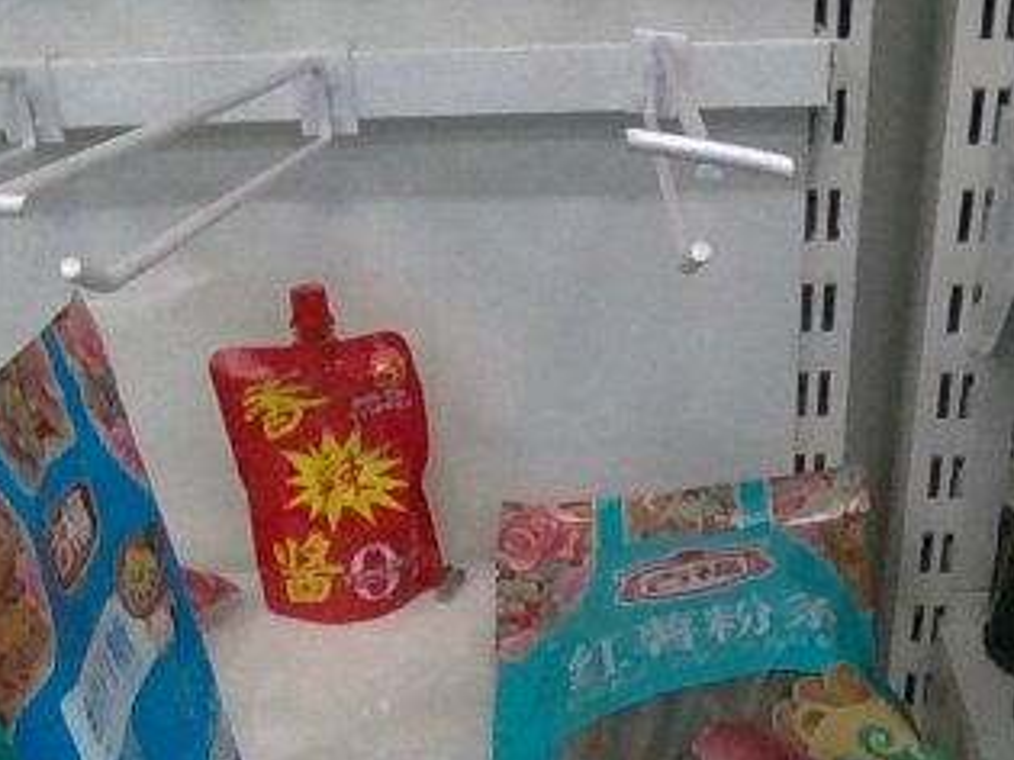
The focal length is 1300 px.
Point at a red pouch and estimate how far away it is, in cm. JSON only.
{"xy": [326, 420], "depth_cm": 63.2}
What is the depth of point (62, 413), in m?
0.42
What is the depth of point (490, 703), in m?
0.62
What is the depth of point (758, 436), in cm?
71.2
